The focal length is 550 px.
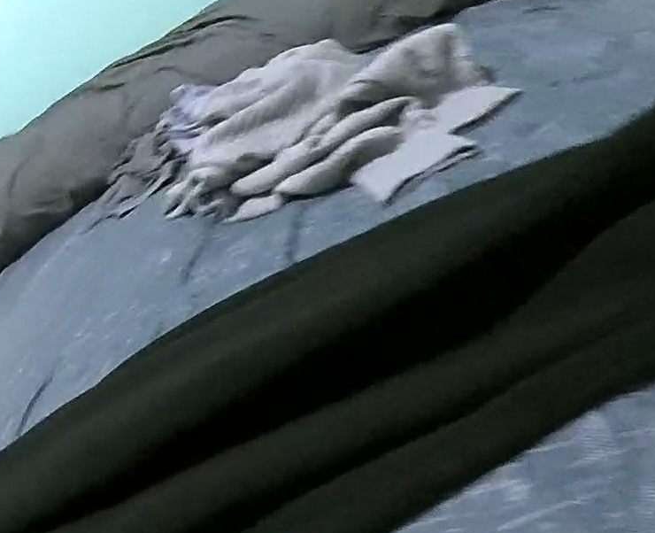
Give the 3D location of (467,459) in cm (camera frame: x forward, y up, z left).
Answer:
(16.9, -6.4, -4.7)

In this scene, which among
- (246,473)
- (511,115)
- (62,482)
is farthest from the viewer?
(511,115)

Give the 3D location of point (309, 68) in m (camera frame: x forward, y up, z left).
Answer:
(0.545, 0.210, 0.022)

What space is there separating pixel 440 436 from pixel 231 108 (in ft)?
1.479

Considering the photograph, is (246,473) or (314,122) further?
(314,122)

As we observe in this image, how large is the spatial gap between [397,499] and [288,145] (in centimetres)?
36.9

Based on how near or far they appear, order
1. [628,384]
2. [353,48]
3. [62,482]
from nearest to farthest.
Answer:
[628,384], [62,482], [353,48]

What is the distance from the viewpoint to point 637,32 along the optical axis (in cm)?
43.8

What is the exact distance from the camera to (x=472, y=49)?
58.4cm

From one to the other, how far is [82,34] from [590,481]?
1248 mm

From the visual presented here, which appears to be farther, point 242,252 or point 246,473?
point 242,252

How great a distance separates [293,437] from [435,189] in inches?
7.94

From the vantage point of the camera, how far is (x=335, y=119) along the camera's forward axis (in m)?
0.455

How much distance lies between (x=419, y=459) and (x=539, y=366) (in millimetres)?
55

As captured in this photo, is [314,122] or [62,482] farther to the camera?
[314,122]

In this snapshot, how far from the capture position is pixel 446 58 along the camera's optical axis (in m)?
0.448

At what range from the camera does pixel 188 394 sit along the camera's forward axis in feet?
0.676

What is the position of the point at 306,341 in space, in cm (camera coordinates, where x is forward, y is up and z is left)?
(20.2, -2.8, 0.8)

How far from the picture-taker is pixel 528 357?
0.600 feet

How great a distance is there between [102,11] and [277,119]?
79.6 centimetres

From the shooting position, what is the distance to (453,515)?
160 mm

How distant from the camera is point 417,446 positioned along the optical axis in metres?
0.179

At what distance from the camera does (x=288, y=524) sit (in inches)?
7.02
